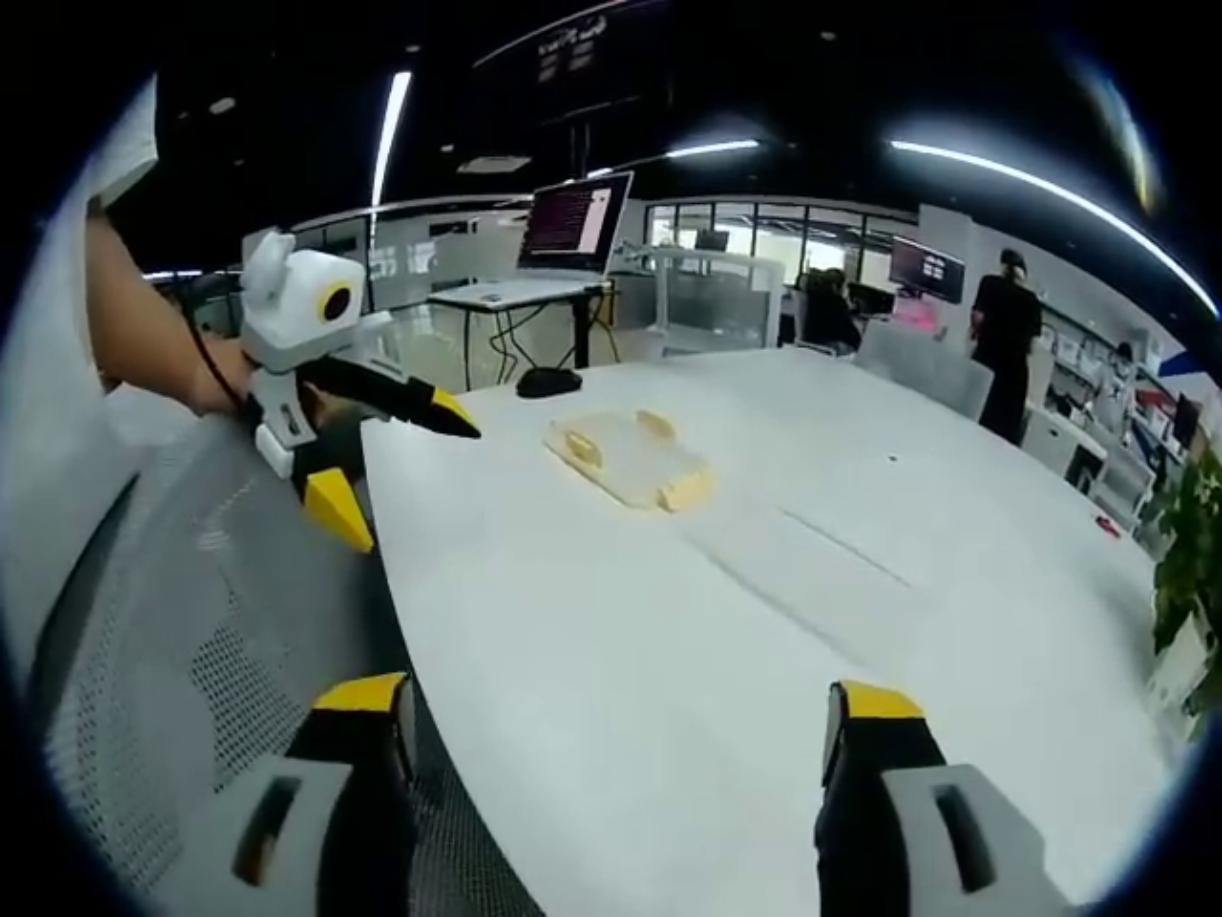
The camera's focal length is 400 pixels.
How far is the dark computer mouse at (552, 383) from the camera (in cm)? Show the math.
True size: about 9.7 cm
Edges: (518, 383), (581, 383)
Size in pixels = 581 - 518 = 63 px
Distance = focal length * true size / size in pixels = 400 * 9.7 / 63 = 61.6 cm
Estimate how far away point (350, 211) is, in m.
3.640
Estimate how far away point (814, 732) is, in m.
0.174
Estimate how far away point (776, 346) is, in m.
1.264
